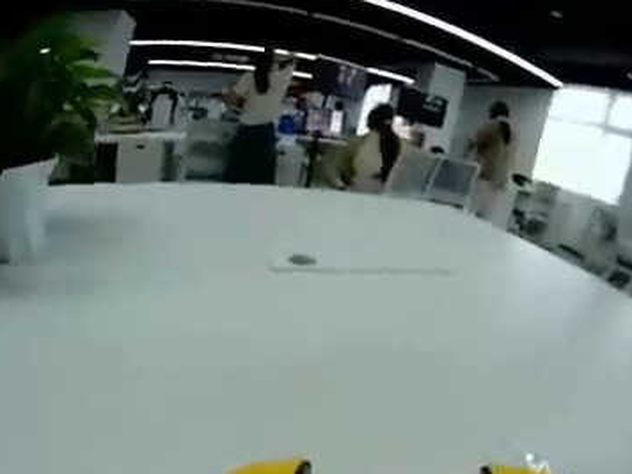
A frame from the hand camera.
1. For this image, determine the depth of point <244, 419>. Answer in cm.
Maybe 23.2 centimeters.
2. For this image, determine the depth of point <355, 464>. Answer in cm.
Maybe 20.2 centimeters.
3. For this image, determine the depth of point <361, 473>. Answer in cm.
Maybe 19.5 centimeters.
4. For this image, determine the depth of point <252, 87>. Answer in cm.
Maybe 246.7 centimeters.
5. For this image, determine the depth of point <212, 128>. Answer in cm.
Maybe 298.9 centimeters.
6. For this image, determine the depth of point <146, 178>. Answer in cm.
Maybe 286.5 centimeters.
